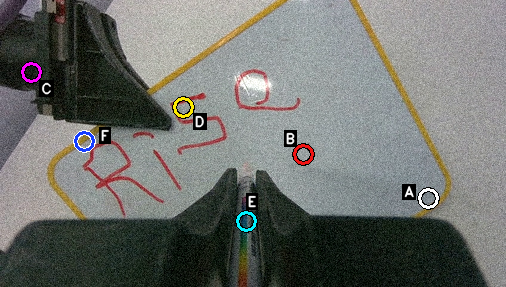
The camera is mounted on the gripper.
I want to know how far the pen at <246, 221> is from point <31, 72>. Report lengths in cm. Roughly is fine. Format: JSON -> {"result_cm": 23}
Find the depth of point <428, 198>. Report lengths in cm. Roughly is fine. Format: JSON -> {"result_cm": 30}
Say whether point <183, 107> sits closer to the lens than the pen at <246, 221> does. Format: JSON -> {"result": false}
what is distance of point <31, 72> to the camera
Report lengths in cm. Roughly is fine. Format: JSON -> {"result_cm": 21}
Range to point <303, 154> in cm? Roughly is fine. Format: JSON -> {"result_cm": 27}
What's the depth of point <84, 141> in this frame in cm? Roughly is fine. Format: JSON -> {"result_cm": 25}
